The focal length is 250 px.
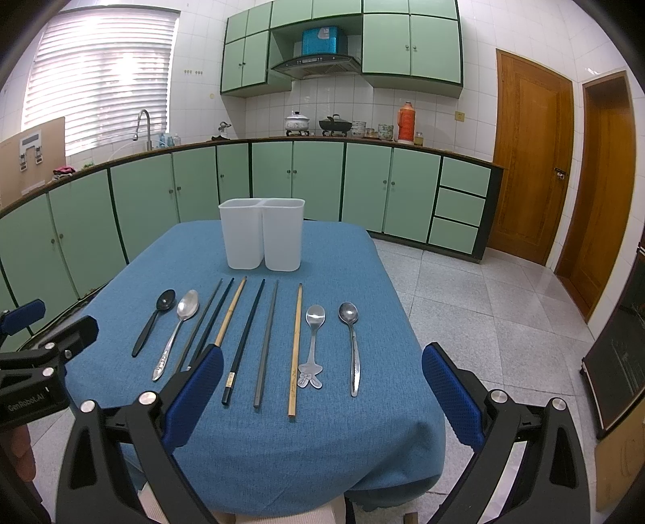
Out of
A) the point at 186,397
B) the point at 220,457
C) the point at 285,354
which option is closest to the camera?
the point at 186,397

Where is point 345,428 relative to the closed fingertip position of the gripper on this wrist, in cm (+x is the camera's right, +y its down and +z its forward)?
(2.1, 10.9, 7.3)

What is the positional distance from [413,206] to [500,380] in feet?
4.330

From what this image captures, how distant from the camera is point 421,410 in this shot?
217 mm

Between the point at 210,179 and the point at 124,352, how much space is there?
5.974ft

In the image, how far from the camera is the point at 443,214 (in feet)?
5.299

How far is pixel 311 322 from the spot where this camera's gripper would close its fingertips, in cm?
20.1

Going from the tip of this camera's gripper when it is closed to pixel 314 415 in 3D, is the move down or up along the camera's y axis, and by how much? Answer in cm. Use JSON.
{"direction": "down", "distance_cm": 10.0}

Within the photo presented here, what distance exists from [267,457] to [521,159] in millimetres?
2567

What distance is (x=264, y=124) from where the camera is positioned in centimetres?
238.9

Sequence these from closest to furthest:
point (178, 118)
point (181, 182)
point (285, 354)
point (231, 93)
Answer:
point (285, 354)
point (181, 182)
point (178, 118)
point (231, 93)

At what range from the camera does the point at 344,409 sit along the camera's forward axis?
0.220 m

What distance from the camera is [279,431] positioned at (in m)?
0.195

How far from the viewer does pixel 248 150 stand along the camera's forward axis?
79.67 inches

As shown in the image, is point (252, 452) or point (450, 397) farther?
point (252, 452)

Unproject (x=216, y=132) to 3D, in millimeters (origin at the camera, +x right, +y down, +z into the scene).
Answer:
(-1125, -1513, 2134)

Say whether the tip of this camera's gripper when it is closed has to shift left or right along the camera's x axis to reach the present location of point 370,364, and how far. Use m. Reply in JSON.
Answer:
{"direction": "right", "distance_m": 0.054}

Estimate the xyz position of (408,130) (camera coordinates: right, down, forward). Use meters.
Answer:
(0.626, -1.043, 1.497)

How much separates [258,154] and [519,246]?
266.4 cm

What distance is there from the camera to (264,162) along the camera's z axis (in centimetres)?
203.7

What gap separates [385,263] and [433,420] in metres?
1.424

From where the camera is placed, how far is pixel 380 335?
31.4cm

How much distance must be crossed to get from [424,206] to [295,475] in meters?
1.802

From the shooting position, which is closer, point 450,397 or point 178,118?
point 450,397

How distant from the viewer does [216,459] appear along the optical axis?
0.161m

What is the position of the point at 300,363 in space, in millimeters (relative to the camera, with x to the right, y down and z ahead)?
(-25, 100, 268)

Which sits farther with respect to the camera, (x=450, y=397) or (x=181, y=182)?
(x=181, y=182)
